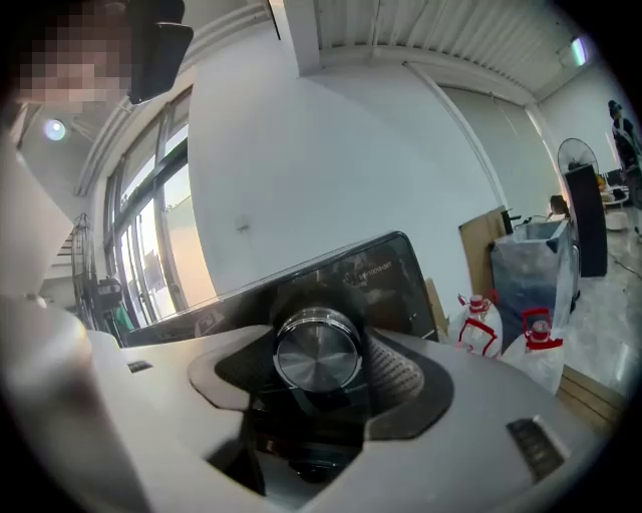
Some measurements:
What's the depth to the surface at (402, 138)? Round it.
About 33 inches.
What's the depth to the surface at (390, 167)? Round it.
About 34 inches.
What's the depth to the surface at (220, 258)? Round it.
About 37 inches.
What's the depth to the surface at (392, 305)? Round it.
About 5 inches.
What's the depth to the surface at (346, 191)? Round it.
About 35 inches.
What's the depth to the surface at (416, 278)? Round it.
About 5 inches.
